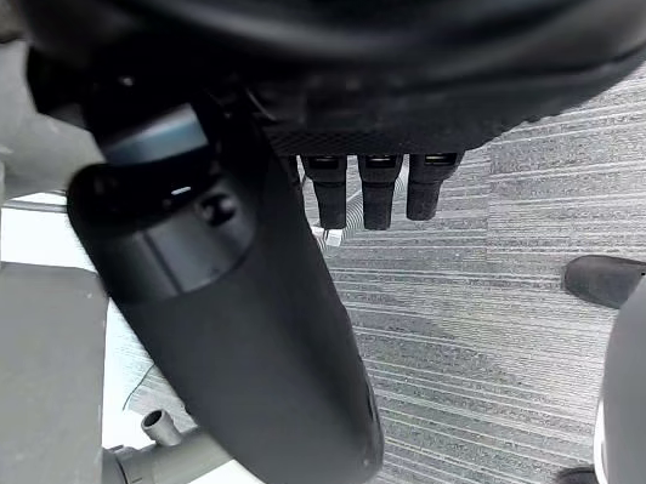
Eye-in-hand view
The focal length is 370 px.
<question>distance camera the grey carpet floor at <504, 358>
Give it in inches. No need to be exact.</question>
<answer>22</answer>
<question>Roughly how far is the spot at pixel <418, 476> from the spot at pixel <323, 444> in the actual scene? Give it in inches. No need to be exact.</question>
<answer>28</answer>
<question>Would you say the spot at pixel <398, 453> lies more than 21 inches from where the camera is?</question>
<answer>Yes.</answer>
